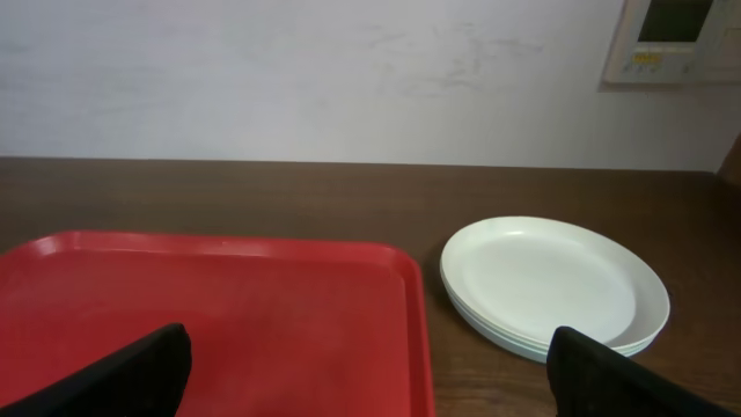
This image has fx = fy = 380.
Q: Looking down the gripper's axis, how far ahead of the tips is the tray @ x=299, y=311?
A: 7.5 inches.
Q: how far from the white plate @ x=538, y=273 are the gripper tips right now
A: 13.0 inches.
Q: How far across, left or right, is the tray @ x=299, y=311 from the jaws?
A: Left 2.4 inches.
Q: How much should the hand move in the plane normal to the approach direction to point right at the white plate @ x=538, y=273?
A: Right 6.7 inches and down 5.7 inches.
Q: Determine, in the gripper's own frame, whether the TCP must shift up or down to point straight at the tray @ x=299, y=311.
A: Down.
